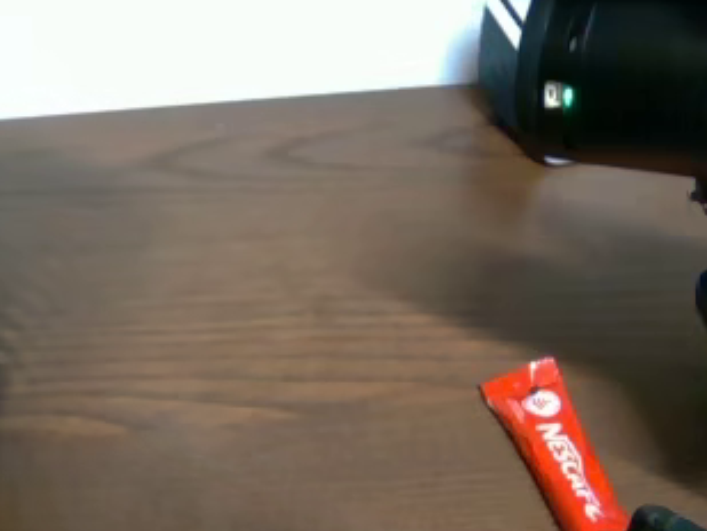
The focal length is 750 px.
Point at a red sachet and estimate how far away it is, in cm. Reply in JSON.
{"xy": [561, 470], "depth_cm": 28.5}
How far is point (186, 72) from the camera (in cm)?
58.2
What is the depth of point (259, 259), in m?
0.422
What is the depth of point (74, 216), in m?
0.468
